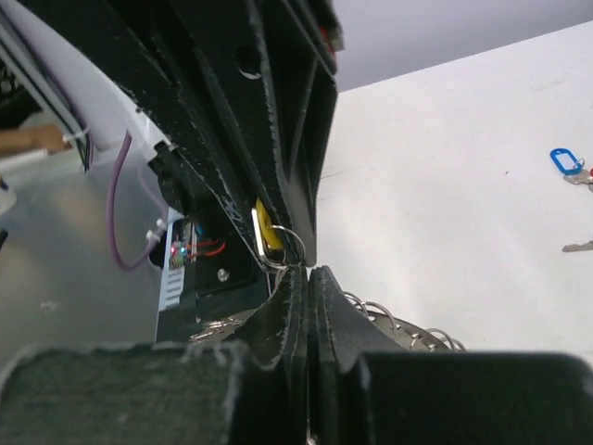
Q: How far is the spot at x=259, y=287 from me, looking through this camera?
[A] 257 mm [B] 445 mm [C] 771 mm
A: B
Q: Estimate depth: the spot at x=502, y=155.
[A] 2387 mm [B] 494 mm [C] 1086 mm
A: B
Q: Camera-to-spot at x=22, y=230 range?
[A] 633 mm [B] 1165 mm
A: A
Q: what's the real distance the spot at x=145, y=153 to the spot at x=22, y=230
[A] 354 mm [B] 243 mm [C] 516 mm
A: A
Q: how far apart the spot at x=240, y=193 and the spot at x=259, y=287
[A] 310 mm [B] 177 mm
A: A
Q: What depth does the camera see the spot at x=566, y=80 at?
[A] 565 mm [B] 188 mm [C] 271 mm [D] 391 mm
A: A
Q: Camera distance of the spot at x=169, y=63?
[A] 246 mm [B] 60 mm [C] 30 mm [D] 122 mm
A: D
